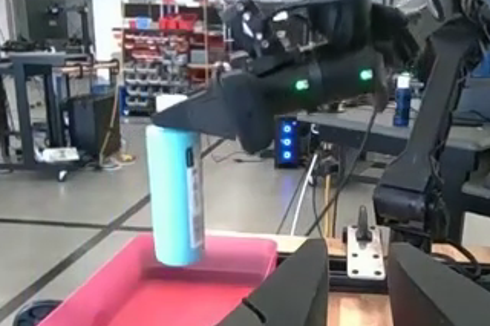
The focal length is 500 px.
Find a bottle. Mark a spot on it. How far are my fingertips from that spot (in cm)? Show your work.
Where the fingertips would meet: pixel (359, 261), depth ≈ 11.0 cm
Bottle: pixel (175, 195), depth ≈ 45.7 cm
Forward = object depth - fingertip depth = 45.7 - 11.0 = 34.7 cm
Right of the fingertips ≈ -13.8 cm
Down from the fingertips ≈ 0.0 cm
Straight-line distance = √(forward² + right² + down²) = √(34.7² + (-13.8)² + 0.0²) = 37.3 cm
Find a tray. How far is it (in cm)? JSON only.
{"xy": [150, 319], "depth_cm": 56.9}
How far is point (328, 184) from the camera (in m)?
1.40
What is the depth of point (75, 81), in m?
4.17
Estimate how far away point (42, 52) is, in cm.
372.2
